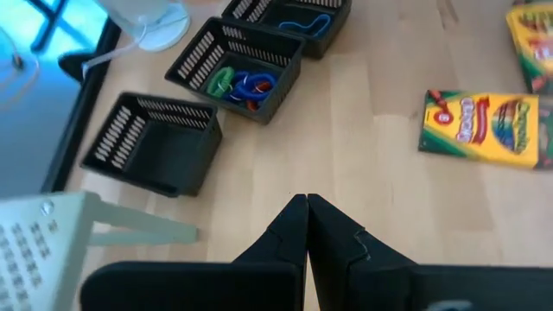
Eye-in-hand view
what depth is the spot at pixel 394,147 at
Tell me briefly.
I'd say 30.0 cm.
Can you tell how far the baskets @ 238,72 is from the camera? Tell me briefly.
Estimated at 38.6 cm.
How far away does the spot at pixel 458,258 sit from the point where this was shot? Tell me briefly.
24.5 cm or so.
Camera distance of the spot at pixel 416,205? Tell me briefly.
27.1 cm, roughly.
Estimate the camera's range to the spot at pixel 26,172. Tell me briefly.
Estimated at 167.1 cm.
